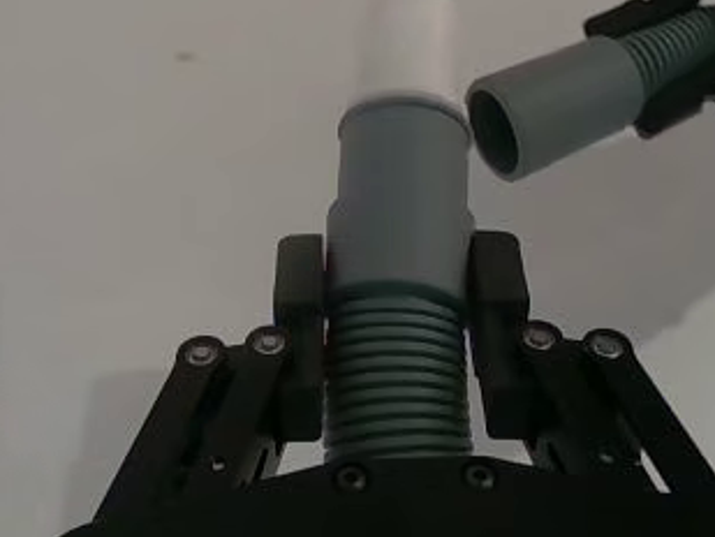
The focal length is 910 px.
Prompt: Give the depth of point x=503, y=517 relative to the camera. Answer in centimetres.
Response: 11.3 cm

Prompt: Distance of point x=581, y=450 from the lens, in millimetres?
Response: 137 mm

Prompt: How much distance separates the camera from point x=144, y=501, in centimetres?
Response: 12.3 cm

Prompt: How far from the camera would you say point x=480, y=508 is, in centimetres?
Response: 11.4 cm

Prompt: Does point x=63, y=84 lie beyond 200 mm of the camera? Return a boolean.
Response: True

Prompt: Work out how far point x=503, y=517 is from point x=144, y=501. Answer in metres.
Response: 0.046 m

